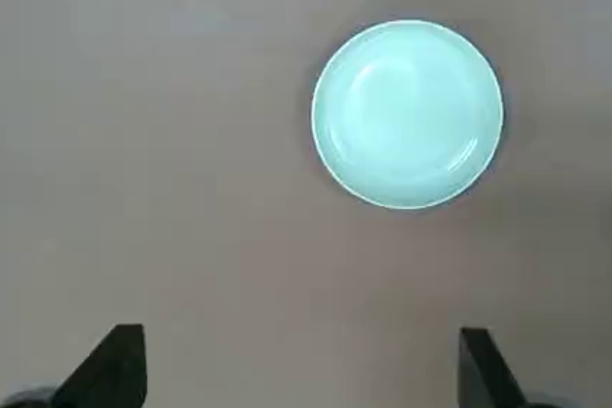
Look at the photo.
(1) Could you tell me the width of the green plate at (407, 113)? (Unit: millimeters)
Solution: About 205 millimeters
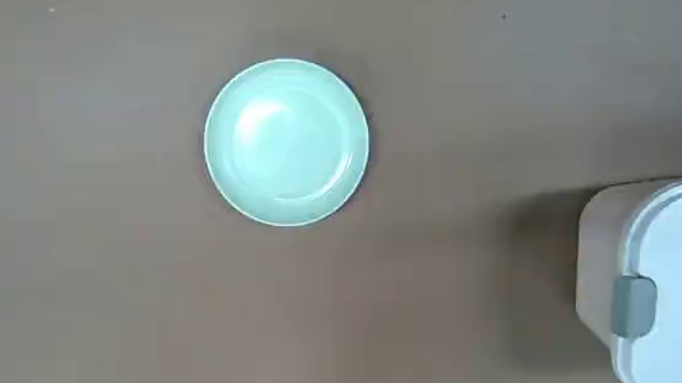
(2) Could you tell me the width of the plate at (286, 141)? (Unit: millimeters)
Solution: About 203 millimeters
